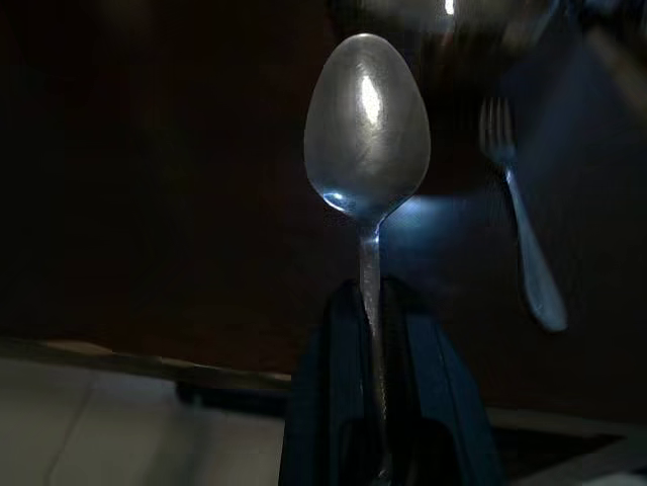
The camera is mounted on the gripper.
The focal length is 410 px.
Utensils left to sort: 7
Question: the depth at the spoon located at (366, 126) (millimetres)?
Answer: 114

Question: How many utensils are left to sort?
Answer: There are 7 utensils left to sort.

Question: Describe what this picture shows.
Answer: A gripper with blue jaws holds a metal spoon over a dark table, with a fork lying off to the right and pale floor tiles at the lower left.

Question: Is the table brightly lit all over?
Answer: No, most of the table is in deep shadow.

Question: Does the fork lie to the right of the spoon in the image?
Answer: Yes, it does.

